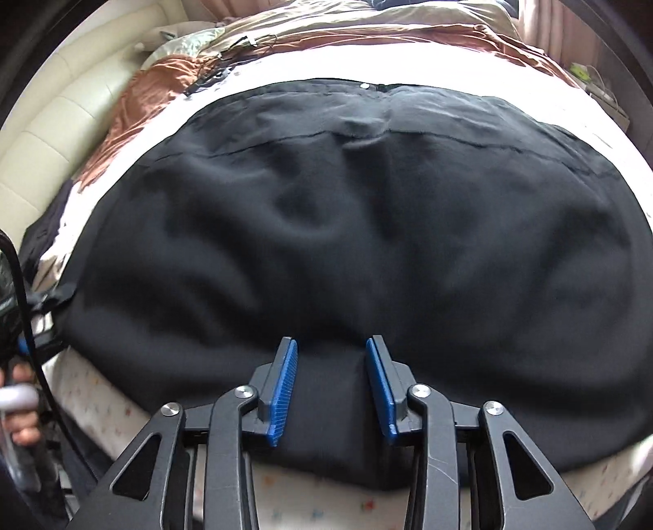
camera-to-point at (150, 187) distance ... 17.6 cm.
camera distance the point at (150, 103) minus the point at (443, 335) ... 40.0 cm.
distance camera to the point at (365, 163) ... 14.9 cm.
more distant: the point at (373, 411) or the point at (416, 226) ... The point at (416, 226).
